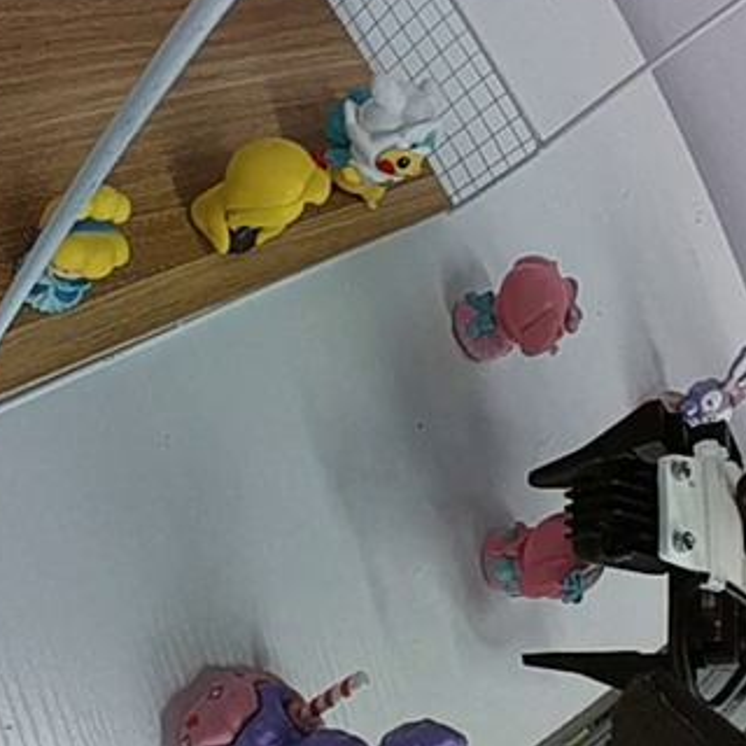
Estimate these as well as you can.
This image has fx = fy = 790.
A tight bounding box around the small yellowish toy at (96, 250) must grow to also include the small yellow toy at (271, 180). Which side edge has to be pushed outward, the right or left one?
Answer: Right.
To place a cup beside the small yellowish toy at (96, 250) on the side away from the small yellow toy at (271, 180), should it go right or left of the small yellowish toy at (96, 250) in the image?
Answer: Left.
